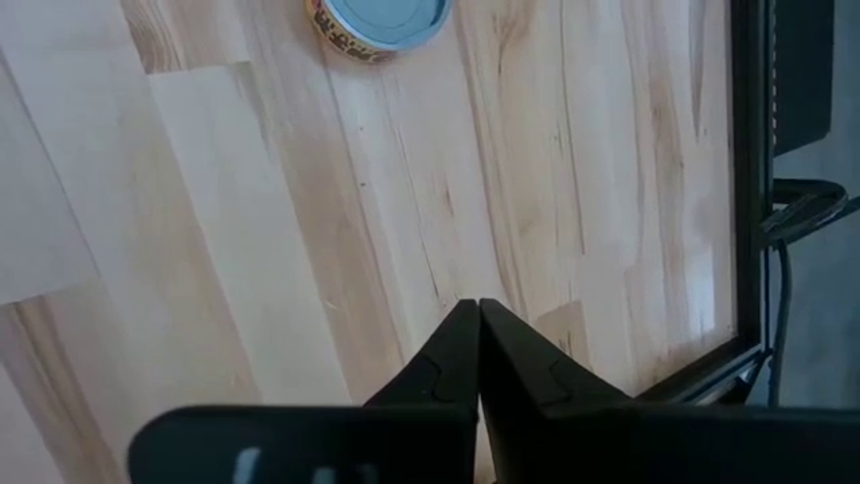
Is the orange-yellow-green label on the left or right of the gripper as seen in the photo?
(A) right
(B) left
B
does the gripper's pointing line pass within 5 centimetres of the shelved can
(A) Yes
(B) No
B
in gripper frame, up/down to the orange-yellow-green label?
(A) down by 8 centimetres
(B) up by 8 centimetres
B
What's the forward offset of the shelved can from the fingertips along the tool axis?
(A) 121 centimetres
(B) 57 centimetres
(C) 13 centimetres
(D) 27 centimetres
C
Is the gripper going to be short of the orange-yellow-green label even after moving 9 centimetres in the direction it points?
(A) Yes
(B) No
A
